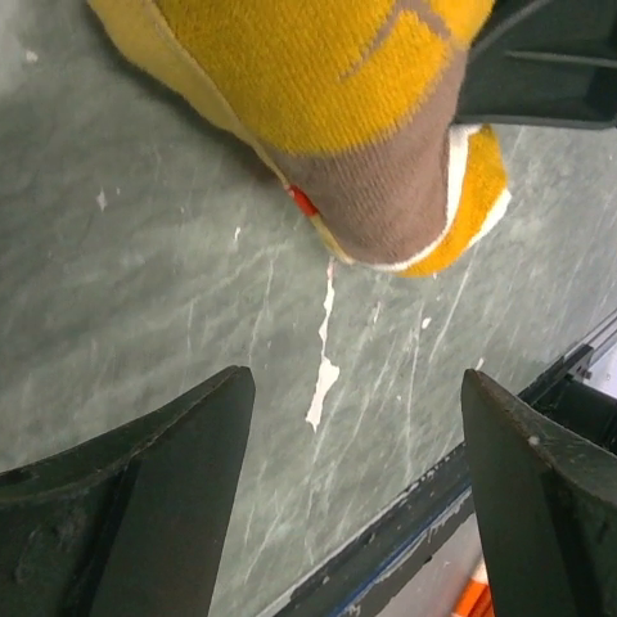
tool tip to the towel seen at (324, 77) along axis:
3.3 cm
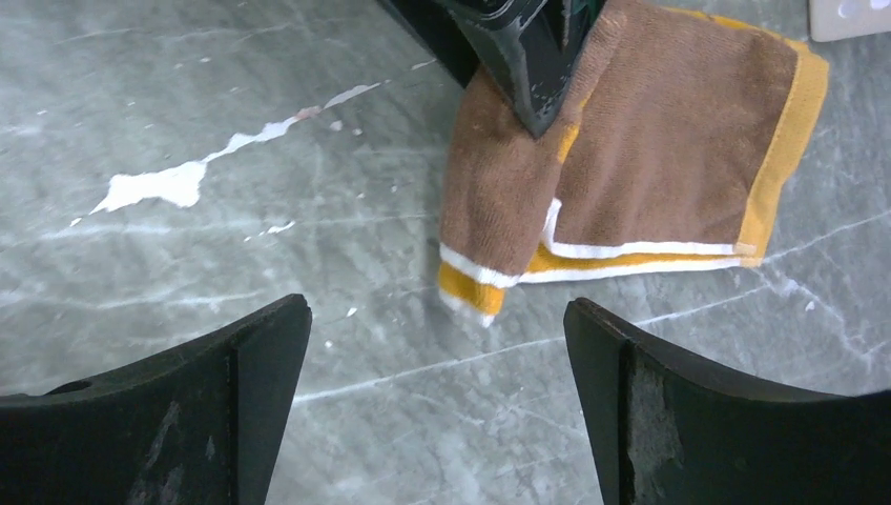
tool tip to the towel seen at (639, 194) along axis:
8.5 cm
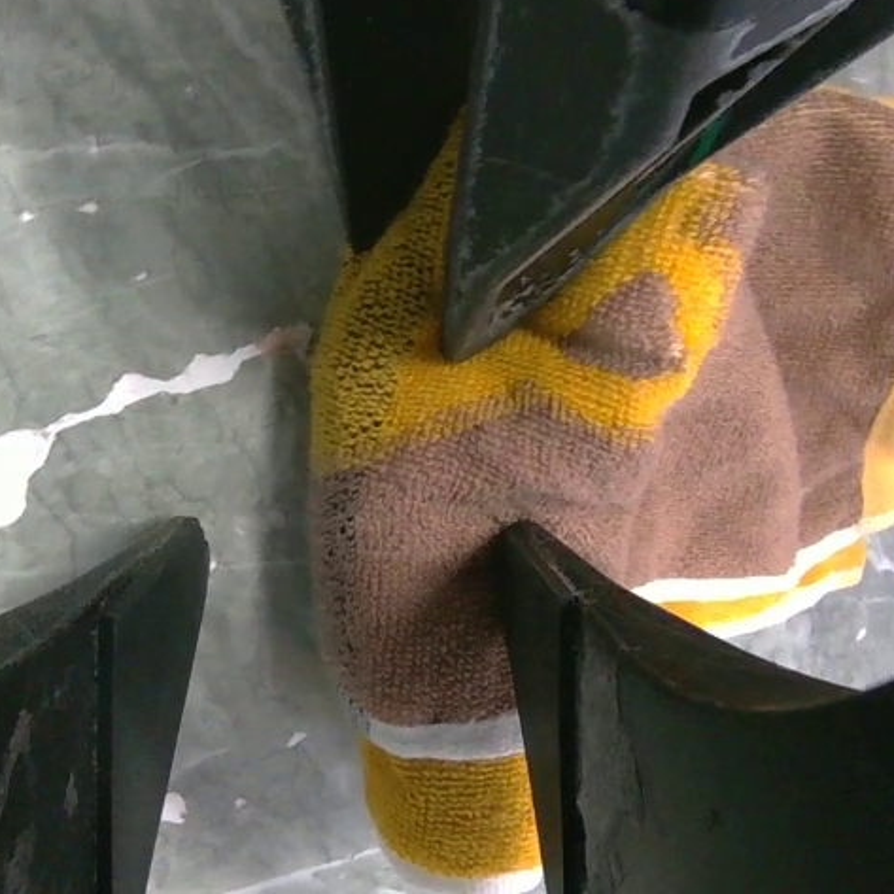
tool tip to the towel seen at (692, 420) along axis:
2.9 cm
